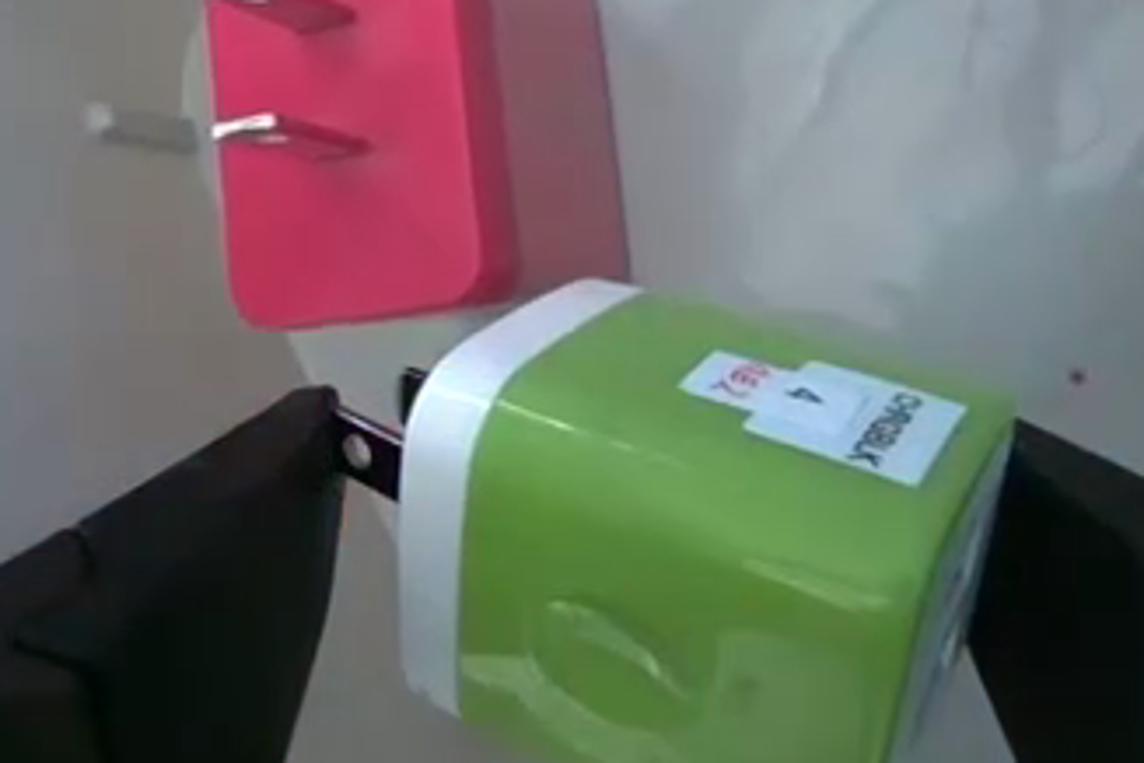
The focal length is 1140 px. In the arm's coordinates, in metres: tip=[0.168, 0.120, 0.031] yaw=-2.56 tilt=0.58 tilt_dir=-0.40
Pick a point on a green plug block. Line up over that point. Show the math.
Green plug block: at (690, 523)
Where the gripper would land: (632, 444)
Gap right in the picture ≈ 0.014 m
Gap up in the picture ≈ -0.003 m
Picture right, in the arm's axes = (cos(yaw), sin(yaw)) = (cos(-2.56), sin(-2.56)) = (-0.836, -0.549)
Picture up, in the arm's axes = (-sin(yaw), cos(yaw)) = (0.549, -0.836)
Move = gap right · picture right + gap up · picture up = 0.014 · (-0.836, -0.549) + (-0.003) · (0.549, -0.836) = (-0.013, -0.005) m
Target = tip + move = (0.168, 0.120) + (-0.013, -0.005) = (0.155, 0.115) m
Distance to move = √((-0.013)² + (-0.005)²) = 0.014 m
Lined up before moving (within 0.02 m)? 0.014 < 0.02, so yes
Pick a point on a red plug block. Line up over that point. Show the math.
Red plug block: at (362, 85)
Where the gripper would land: (632, 444)
Gap right in the picture ≈ -0.023 m
Gap up in the picture ≈ 0.036 m
Picture right, in the arm's axes = (cos(yaw), sin(yaw)) = (cos(-2.56), sin(-2.56)) = (-0.836, -0.549)
Picture up, in the arm's axes = (-sin(yaw), cos(yaw)) = (0.549, -0.836)
Move = gap right · picture right + gap up · picture up = -0.023 · (-0.836, -0.549) + 0.036 · (0.549, -0.836) = (0.039, -0.017) m
Target = tip + move = (0.168, 0.120) + (0.039, -0.017) = (0.207, 0.103) m
Distance to move = √(0.039² + (-0.017)²) = 0.043 m
Lined up before moving (within 0.02 m)? 0.043 ≥ 0.02, so no
